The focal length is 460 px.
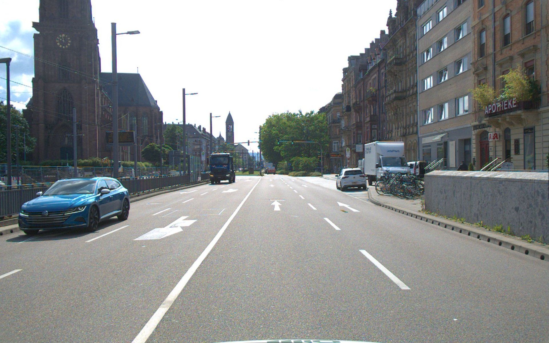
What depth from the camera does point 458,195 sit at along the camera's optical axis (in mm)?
13339

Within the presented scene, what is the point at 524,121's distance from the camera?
29096 millimetres

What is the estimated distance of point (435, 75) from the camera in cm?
4596

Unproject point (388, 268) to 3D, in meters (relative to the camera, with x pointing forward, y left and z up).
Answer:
(7.55, -1.79, -1.56)

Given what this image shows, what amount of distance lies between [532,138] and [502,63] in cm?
606

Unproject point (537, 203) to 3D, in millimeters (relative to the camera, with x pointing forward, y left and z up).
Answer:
(9396, -5253, -672)

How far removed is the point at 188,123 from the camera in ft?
149

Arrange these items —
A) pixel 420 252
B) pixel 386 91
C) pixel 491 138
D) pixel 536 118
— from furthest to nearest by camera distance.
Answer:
1. pixel 386 91
2. pixel 491 138
3. pixel 536 118
4. pixel 420 252

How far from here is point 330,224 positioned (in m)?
13.4

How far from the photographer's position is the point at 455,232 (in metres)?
11.9

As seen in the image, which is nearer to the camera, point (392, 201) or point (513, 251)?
point (513, 251)

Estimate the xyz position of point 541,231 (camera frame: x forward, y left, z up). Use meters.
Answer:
(9.30, -5.28, -1.21)

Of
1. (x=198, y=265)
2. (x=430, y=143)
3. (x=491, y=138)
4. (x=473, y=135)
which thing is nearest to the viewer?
(x=198, y=265)

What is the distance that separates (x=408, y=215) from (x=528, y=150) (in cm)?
1760

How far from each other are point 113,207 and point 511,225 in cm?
1095

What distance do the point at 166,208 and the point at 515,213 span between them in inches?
561

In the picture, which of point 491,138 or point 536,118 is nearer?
point 536,118

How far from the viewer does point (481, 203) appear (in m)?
11.9

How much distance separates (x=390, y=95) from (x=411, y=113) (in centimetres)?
557

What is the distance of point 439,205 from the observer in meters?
14.9

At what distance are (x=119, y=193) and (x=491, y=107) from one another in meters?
26.4

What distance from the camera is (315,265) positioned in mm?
7742
